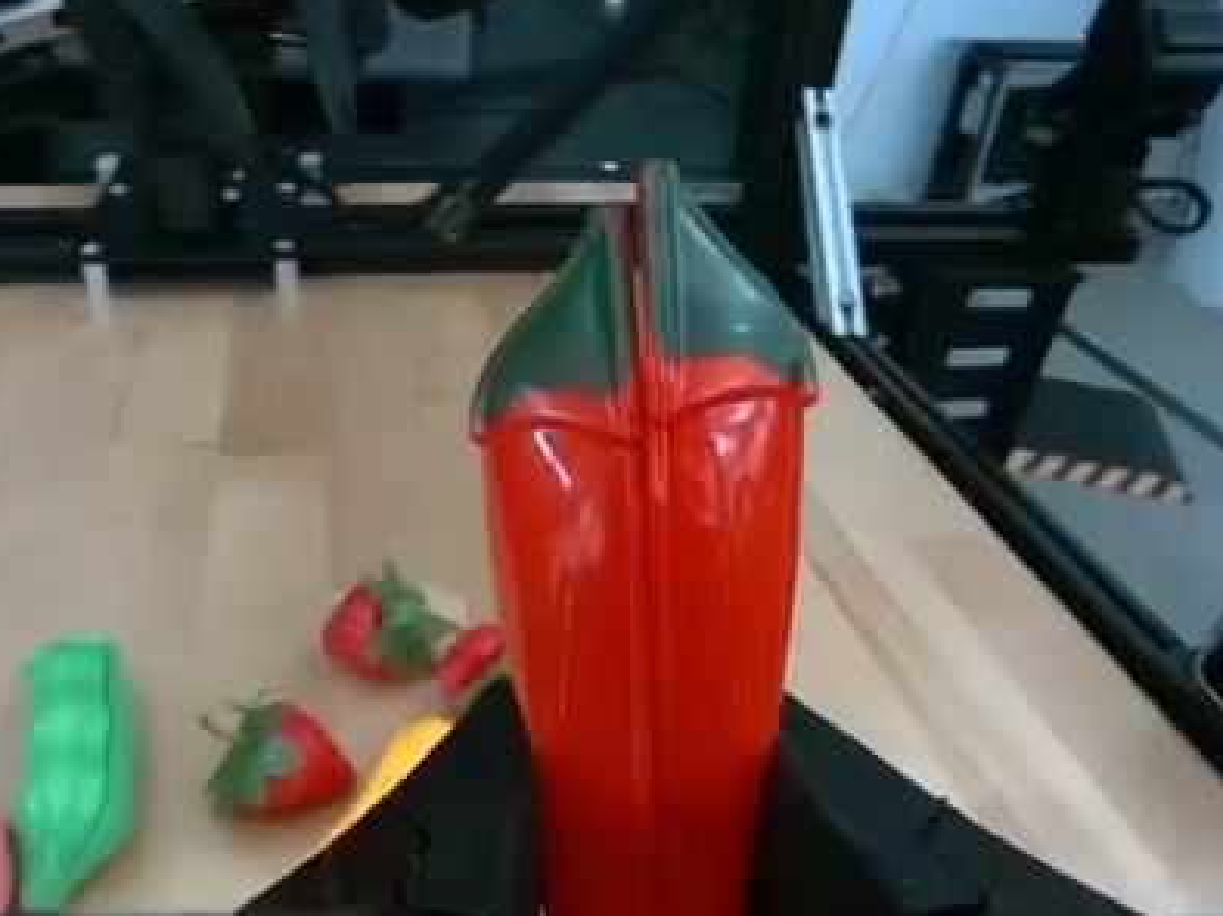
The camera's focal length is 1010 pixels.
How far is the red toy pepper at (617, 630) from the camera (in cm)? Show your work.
Real size ≈ 2.4 cm
Edges: (500, 618), (784, 649)
Size in pixels = √((784 - 500)² + (649 - 618)²) = 286 px
Distance = focal length × real size / size in pixels = 1010 × 2.4 / 286 = 8.5 cm
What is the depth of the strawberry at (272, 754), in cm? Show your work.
Real size ≈ 3.5 cm
Edges: (254, 698), (293, 816)
Size in pixels = √((293 - 254)² + (816 - 698)²) = 124 px
Distance = focal length × real size / size in pixels = 1010 × 3.5 / 124 = 28.5 cm
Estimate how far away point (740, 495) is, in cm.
8.0
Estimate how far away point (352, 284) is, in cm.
60.0
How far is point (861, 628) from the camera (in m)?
0.38
